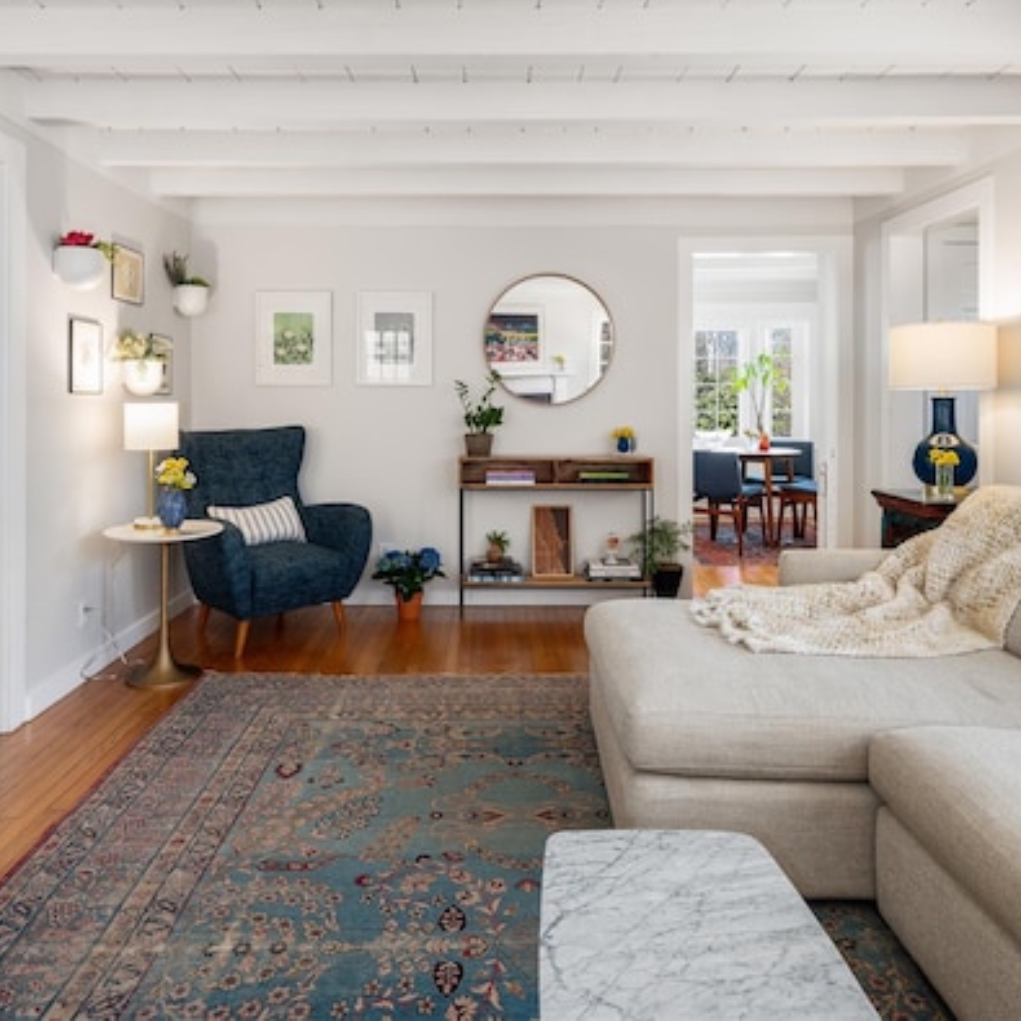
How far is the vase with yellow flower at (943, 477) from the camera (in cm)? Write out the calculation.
Edge pixels: (944, 448), (944, 499)
True size ~ 21.3 cm
Size in the image = 499 - 448 = 51 px
Focal length ~ 900 px
Distance = focal length * true size / size in the image = 900 * 21.3 / 51 = 375.9 cm
